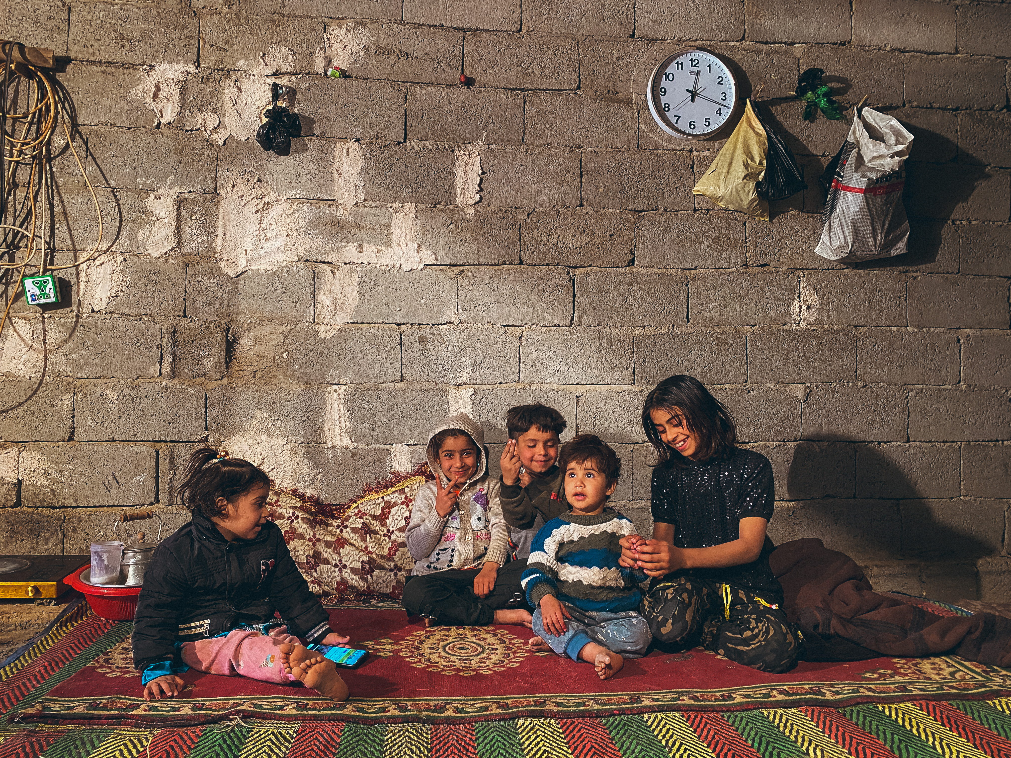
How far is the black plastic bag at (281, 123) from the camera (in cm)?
340.4
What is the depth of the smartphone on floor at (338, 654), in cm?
232.0
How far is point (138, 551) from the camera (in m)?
2.787
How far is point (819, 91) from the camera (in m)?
3.633
